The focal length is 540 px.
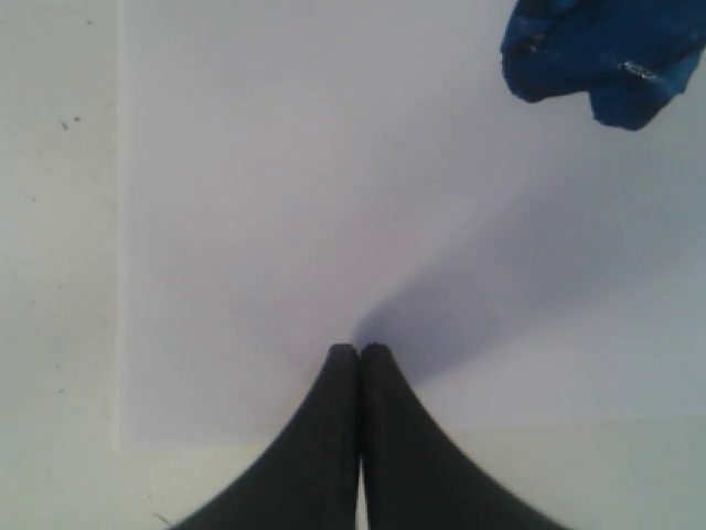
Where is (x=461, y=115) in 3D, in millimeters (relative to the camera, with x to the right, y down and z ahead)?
(25, -28, 121)

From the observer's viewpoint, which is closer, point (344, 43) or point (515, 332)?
point (344, 43)

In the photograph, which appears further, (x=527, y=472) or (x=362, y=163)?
(x=527, y=472)

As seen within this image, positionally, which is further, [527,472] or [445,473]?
[527,472]

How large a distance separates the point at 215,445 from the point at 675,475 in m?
0.132

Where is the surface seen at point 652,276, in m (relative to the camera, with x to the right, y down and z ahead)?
(0.078, 0.009, 0.143)

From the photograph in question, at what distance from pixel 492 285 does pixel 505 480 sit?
0.055 meters

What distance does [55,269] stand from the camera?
0.108 metres

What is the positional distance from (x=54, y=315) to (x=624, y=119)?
0.134 m

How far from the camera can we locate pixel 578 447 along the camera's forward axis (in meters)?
0.149

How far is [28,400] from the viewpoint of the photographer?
0.113m

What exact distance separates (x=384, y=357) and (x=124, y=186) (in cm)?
6.2

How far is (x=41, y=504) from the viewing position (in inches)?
4.65

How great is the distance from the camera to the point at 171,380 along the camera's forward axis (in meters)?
0.119

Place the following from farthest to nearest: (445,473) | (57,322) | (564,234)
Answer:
1. (564,234)
2. (57,322)
3. (445,473)

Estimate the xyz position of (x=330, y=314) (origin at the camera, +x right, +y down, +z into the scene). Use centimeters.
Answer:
(-0.5, 1.7, 12.4)

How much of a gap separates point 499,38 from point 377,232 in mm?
50

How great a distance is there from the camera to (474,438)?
5.53 inches

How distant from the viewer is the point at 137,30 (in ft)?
0.335

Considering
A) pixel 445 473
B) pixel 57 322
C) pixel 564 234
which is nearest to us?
pixel 445 473

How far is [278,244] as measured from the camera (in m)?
0.118

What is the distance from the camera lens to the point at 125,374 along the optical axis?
0.382ft

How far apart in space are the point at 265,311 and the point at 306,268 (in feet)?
0.043
